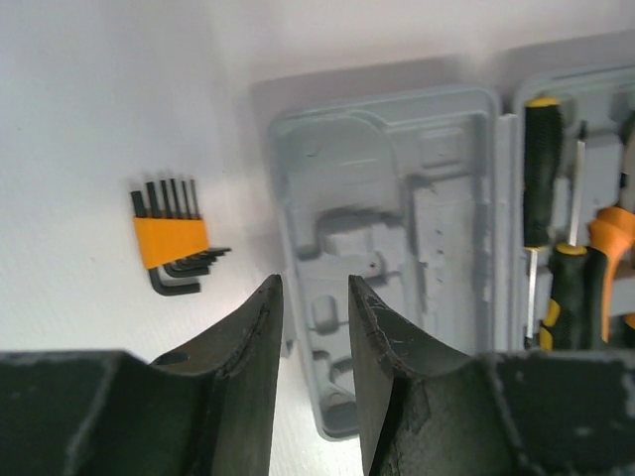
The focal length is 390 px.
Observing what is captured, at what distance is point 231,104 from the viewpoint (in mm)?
196

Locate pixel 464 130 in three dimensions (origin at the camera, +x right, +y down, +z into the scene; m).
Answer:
(0.080, -0.060, 0.213)

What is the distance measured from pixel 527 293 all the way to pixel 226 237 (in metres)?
0.185

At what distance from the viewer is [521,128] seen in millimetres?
207

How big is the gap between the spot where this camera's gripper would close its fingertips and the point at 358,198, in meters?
0.084

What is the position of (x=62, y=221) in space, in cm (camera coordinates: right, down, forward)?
(-13.5, -0.9, 20.0)

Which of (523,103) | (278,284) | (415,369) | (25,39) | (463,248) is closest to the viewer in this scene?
(415,369)

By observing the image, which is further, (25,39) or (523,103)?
(523,103)

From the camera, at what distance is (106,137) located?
19.2 centimetres

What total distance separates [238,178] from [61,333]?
13.5cm

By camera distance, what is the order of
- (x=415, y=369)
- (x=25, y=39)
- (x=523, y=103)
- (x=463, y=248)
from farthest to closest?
(x=463, y=248), (x=523, y=103), (x=25, y=39), (x=415, y=369)

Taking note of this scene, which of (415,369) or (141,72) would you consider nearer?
(415,369)

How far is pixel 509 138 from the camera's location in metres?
0.212

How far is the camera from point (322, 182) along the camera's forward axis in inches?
8.47

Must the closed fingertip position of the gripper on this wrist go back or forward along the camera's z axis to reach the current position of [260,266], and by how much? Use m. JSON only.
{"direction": "forward", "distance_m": 0.075}

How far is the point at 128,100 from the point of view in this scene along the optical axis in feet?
0.618

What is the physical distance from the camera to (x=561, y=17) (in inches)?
8.22

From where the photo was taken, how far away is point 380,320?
0.321 feet

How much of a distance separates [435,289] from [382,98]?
0.374 feet

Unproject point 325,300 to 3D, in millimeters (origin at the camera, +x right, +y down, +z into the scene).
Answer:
(3, 37, 229)

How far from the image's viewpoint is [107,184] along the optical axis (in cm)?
19.8

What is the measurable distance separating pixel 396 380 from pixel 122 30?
0.657 feet

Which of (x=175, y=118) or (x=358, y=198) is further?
(x=358, y=198)

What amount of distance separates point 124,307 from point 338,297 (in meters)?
0.123

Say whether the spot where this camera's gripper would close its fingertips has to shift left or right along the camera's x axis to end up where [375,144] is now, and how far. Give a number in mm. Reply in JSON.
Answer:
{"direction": "right", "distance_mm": 33}

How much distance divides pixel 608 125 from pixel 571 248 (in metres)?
0.073

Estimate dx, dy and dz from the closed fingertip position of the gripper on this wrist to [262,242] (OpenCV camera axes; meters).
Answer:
(-0.031, -0.016, 0.071)
